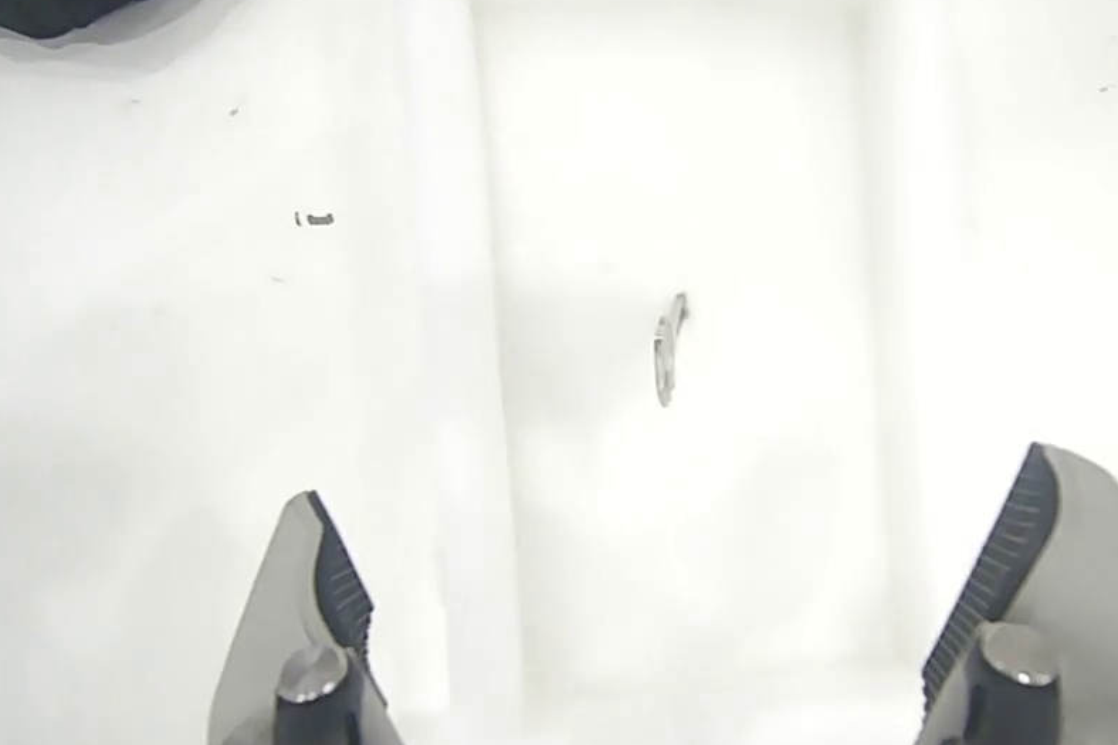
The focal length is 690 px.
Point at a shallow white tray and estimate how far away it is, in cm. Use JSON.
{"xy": [424, 168], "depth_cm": 21.3}
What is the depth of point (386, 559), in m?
0.217
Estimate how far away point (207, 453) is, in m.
0.209
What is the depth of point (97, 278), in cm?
20.4
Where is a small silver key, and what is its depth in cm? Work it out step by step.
Position in the image: (670, 354)
Edge pixels: (657, 398), (677, 293)
Size in pixels = sqrt((677 - 657)**2 + (398 - 293)**2) = 107 px
Actual size ~ 3.3 cm
Distance = focal length * actual size / size in pixels = 690 * 3.3 / 107 = 21.3 cm
